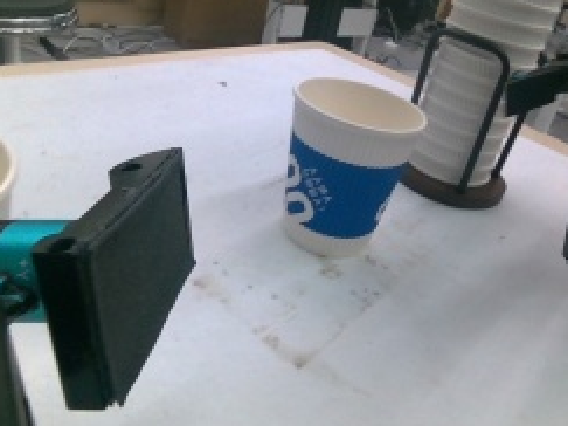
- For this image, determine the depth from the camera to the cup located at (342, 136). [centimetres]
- approximately 26 cm
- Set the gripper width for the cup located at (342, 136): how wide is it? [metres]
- approximately 0.06 m
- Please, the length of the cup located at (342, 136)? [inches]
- approximately 4 in
